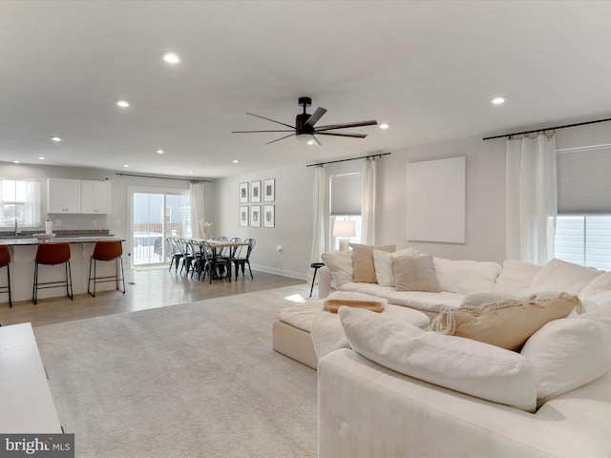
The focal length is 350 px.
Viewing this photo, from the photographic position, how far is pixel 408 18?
2.15 m

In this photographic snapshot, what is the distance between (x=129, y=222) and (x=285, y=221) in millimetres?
4204

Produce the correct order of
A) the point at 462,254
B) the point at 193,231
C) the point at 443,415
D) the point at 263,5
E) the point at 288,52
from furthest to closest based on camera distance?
the point at 193,231 > the point at 462,254 > the point at 288,52 > the point at 263,5 > the point at 443,415

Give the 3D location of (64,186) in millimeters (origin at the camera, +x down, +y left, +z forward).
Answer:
(-954, 5410, 7840)

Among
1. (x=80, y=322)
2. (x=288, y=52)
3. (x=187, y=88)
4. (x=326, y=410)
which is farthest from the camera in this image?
(x=80, y=322)

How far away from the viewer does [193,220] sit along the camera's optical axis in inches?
398

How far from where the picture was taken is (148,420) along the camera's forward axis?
7.31 ft

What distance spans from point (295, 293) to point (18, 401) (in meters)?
4.94

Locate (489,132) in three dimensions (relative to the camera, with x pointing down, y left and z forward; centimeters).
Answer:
(-136, -258, 489)

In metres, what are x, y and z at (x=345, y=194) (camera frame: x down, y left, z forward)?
(-0.70, -0.79, 6.98)

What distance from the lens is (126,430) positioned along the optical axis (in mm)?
2117

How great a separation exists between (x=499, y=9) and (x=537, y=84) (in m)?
1.52

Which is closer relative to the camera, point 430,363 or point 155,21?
point 430,363

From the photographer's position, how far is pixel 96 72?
2.96 metres

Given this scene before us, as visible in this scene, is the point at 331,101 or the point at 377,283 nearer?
the point at 331,101

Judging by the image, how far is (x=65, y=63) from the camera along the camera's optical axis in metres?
2.78

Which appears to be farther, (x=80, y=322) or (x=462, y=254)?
(x=462, y=254)

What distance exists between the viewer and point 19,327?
206cm

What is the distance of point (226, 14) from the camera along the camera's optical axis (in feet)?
6.95

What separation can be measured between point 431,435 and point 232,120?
4.03 metres

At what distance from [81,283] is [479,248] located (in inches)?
255

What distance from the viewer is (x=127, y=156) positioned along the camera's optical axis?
6914mm

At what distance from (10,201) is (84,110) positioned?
5.26 meters
